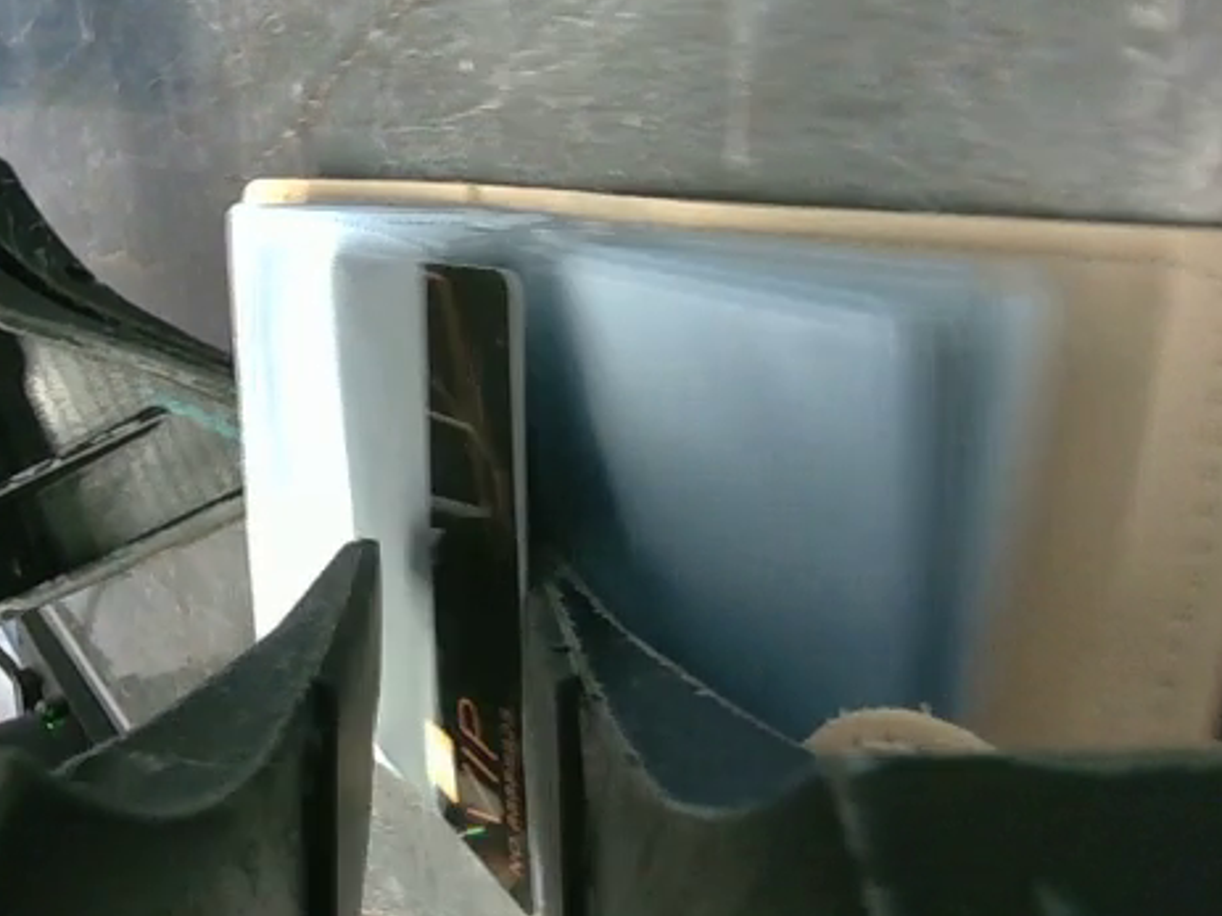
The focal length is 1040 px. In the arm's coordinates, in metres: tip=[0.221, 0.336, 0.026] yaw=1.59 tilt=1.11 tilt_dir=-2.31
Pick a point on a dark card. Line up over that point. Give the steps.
Dark card: pixel (473, 365)
Spot straight below the gripper: (447, 569)
Offset right in the picture ≈ 0.013 m
Offset up in the picture ≈ 0.031 m
Picture right, in the arm's axes = (cos(yaw), sin(yaw)) = (cos(1.59), sin(1.59)) = (-0.019, 1.000)
Picture up, in the arm's axes = (-sin(yaw), cos(yaw)) = (-1.000, -0.019)
Move = offset right × picture right + offset up × picture up = 0.013 × (-0.019, 1.000) + 0.031 × (-1.000, -0.019) = (-0.031, 0.012) m
New position = tip + move = (0.221, 0.336) + (-0.031, 0.012) = (0.190, 0.348) m
Distance to move = √((-0.031)² + 0.012²) = 0.033 m
Lined up before the move (within 0.02 m)? 0.033 ≥ 0.02, so no
